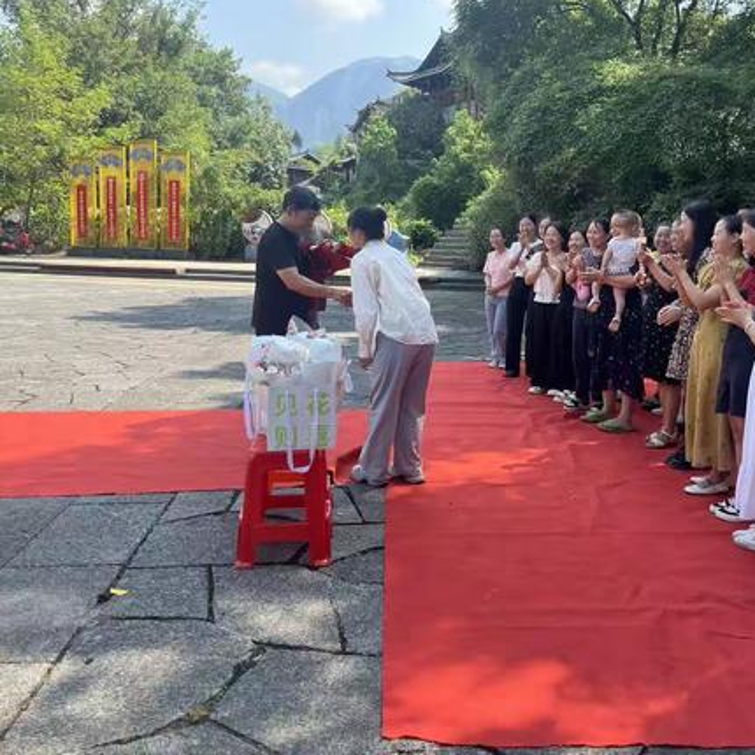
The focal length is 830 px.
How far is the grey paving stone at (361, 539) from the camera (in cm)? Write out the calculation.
Endpoints: (332, 542), (383, 542)
Physical span ≈ 22.7 cm
Span in the image = 383 - 332 = 51 px
Distance = focal length × physical span / span in the image = 830 × 22.7 / 51 = 369.4 cm
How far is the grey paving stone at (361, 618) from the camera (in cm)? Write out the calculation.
Endpoints: (360, 583), (360, 653)
Physical span ≈ 25.2 cm
Span in the image = 653 - 583 = 70 px
Distance = focal length × physical span / span in the image = 830 × 25.2 / 70 = 298.8 cm
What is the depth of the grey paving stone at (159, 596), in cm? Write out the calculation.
Endpoints: (109, 593), (210, 593)
Physical span ≈ 38.4 cm
Span in the image = 210 - 109 = 101 px
Distance = focal length × physical span / span in the image = 830 × 38.4 / 101 = 315.6 cm
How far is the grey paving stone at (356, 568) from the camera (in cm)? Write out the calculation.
Endpoints: (328, 568), (383, 568)
Physical span ≈ 22.5 cm
Span in the image = 383 - 328 = 55 px
Distance = focal length × physical span / span in the image = 830 × 22.5 / 55 = 339.5 cm
